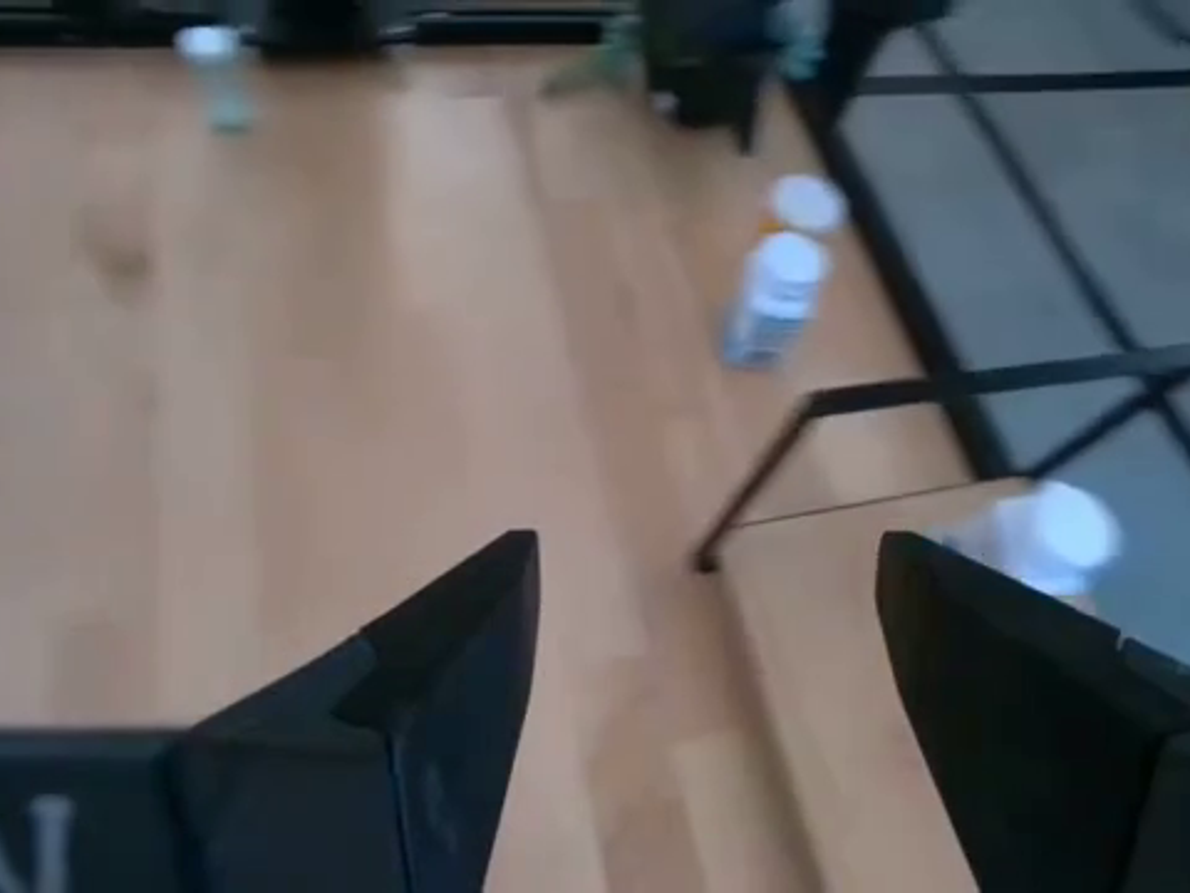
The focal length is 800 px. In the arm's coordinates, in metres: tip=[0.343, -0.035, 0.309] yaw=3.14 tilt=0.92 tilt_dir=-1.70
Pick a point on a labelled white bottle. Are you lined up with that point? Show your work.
Labelled white bottle: at (1047, 534)
Going straight down, the gripper lands at: (531, 829)
Offset right in the image ≈ 0.212 m
Offset up in the image ≈ 0.110 m
Image right, in the arm's axes = (cos(yaw), sin(yaw)) = (cos(3.14), sin(3.14)) = (-1.000, 0.002)
Image up, in the arm's axes = (-sin(yaw), cos(yaw)) = (-0.002, -1.000)
Move = offset right × image right + offset up × image up = 0.212 × (-1.000, 0.002) + 0.110 × (-0.002, -1.000) = (-0.212, -0.110) m
Target = tip + move = (0.343, -0.035) + (-0.212, -0.110) = (0.131, -0.145) m
Distance to move = √((-0.212)² + (-0.110)²) = 0.239 m
Lined up (within 0.02 m)? 0.239 ≥ 0.02, so no
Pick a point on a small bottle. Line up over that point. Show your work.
Small bottle: at (787, 264)
Going straight down, the gripper lands at: (531, 829)
Offset right in the image ≈ 0.123 m
Offset up in the image ≈ 0.291 m
Image right, in the arm's axes = (cos(yaw), sin(yaw)) = (cos(3.14), sin(3.14)) = (-1.000, 0.002)
Image up, in the arm's axes = (-sin(yaw), cos(yaw)) = (-0.002, -1.000)
Move = offset right × image right + offset up × image up = 0.123 × (-1.000, 0.002) + 0.291 × (-0.002, -1.000) = (-0.124, -0.291) m
Target = tip + move = (0.343, -0.035) + (-0.124, -0.291) = (0.219, -0.326) m
Distance to move = √((-0.124)² + (-0.291)²) = 0.316 m
Lined up to begin with (within 0.02 m)? 0.316 ≥ 0.02, so no
